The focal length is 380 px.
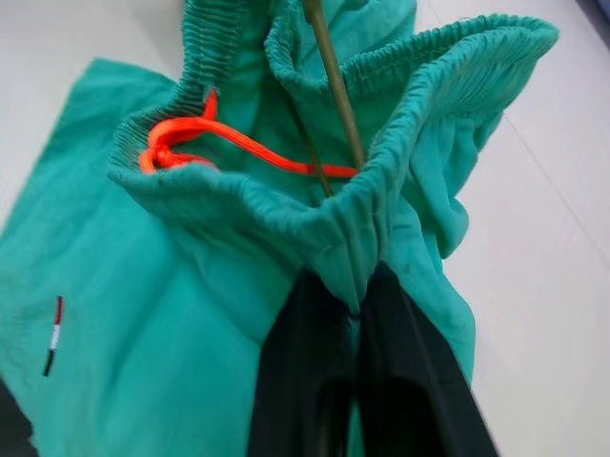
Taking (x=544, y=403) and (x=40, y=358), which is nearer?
(x=40, y=358)

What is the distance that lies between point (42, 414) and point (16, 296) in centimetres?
4.7

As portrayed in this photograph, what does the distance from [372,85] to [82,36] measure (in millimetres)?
201

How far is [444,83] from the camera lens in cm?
7.6

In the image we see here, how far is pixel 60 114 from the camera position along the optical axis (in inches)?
7.67

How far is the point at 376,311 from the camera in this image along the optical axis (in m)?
0.065

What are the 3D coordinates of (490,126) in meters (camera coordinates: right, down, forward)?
(0.058, -0.032, 0.115)

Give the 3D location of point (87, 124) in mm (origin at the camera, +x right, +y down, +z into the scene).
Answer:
(-106, -52, 185)

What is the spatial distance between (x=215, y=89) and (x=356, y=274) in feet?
0.314

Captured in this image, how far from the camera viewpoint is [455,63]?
0.246 ft

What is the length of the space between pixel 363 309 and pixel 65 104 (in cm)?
20.5

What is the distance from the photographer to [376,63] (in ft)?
0.342

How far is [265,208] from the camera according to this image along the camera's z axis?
0.070m

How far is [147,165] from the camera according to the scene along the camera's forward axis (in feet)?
0.379

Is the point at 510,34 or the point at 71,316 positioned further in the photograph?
the point at 71,316

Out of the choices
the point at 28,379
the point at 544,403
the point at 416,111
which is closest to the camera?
the point at 416,111

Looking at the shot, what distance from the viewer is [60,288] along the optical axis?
149 millimetres

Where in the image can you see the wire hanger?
(333, 81)

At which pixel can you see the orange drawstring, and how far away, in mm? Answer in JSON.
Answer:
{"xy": [236, 138], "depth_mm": 125}
